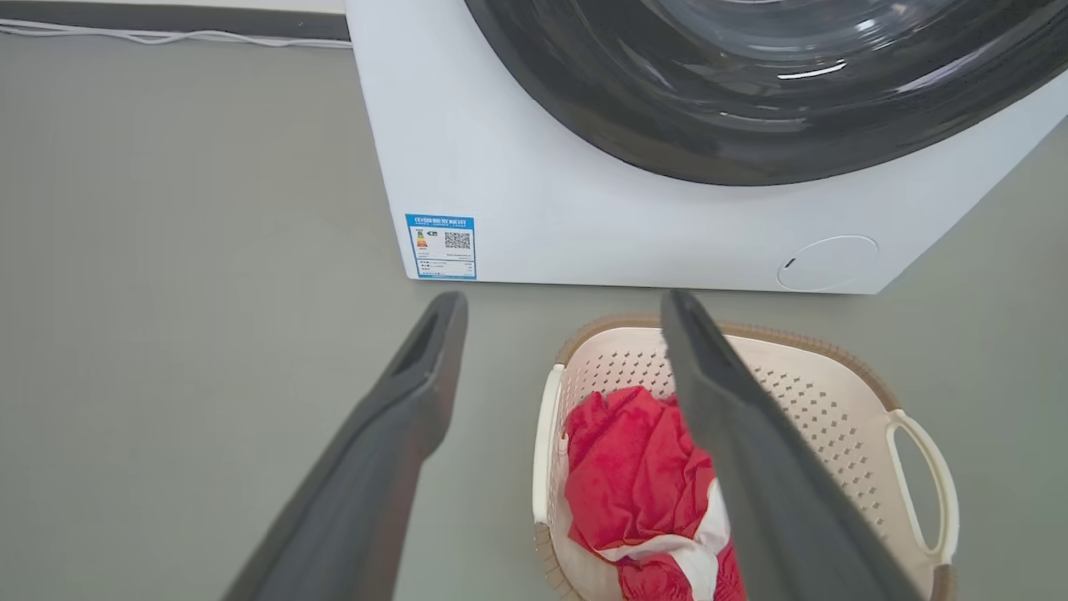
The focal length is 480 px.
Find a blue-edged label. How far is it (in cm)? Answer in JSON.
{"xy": [444, 238], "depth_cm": 48.9}
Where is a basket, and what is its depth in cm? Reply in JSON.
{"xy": [837, 402], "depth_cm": 42.6}
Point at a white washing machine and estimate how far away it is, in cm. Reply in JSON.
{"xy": [714, 84], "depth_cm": 34.3}
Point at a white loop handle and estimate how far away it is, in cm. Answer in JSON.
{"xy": [948, 499], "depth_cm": 32.7}
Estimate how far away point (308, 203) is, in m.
0.632
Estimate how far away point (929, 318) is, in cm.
62.0
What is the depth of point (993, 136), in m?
0.403
